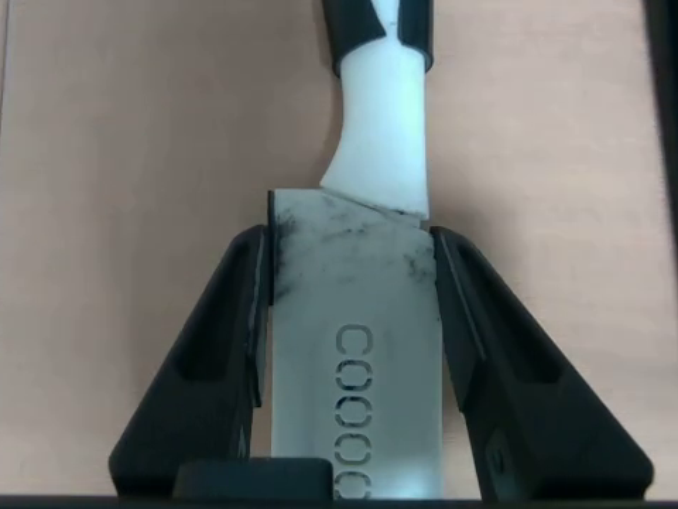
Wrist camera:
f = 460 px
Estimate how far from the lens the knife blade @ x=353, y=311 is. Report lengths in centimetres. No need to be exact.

12

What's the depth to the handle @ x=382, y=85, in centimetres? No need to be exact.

14

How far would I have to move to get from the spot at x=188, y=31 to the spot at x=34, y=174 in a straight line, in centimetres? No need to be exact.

7

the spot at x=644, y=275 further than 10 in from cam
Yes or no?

no

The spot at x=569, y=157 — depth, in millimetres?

162

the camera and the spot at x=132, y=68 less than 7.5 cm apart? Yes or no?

no

